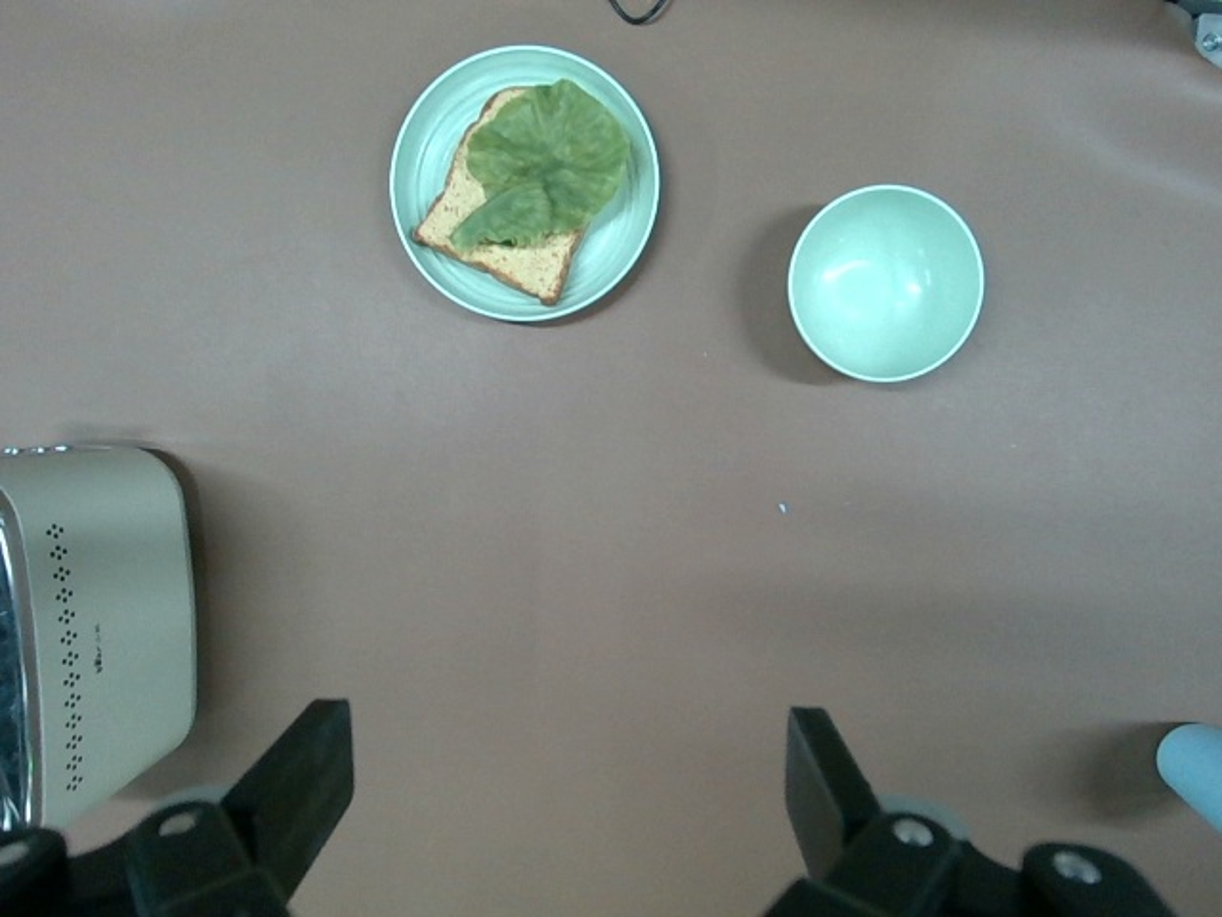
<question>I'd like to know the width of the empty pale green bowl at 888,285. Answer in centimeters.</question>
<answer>Approx. 13.6 centimeters.</answer>
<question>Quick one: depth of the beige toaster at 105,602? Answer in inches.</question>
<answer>Approx. 19.0 inches.</answer>
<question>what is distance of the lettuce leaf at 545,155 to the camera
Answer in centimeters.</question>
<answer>Approx. 53.4 centimeters.</answer>
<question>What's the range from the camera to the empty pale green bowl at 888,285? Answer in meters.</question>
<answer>Approx. 0.552 meters.</answer>
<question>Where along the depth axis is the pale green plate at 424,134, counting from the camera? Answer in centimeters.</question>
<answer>Approx. 55.2 centimeters.</answer>
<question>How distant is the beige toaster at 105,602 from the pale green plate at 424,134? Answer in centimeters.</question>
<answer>Approx. 39.5 centimeters.</answer>
